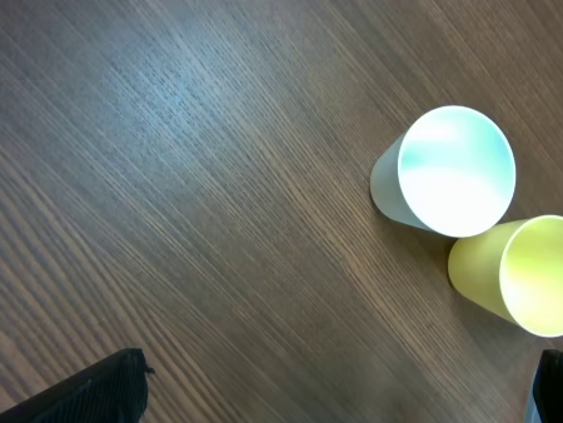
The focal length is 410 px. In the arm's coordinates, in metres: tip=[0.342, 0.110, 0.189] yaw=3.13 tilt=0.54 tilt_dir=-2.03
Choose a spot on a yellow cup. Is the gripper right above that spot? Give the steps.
Yellow cup: at (524, 268)
Where the gripper would land: (270, 279)
Gap right in the image ≈ 0.189 m
Gap up in the image ≈ 0.008 m
Image right, in the arm's axes = (cos(yaw), sin(yaw)) = (cos(3.13), sin(3.13)) = (-1.000, 0.012)
Image up, in the arm's axes = (-sin(yaw), cos(yaw)) = (-0.012, -1.000)
Move = gap right × image right + gap up × image up = 0.189 × (-1.000, 0.012) + 0.008 × (-0.012, -1.000) = (-0.189, -0.006) m
Goal = tip + move = (0.342, 0.110) + (-0.189, -0.006) = (0.153, 0.104) m
Distance to move = √((-0.189)² + (-0.006)²) = 0.189 m
Lined up (within 0.02 m)? 0.189 ≥ 0.02, so no
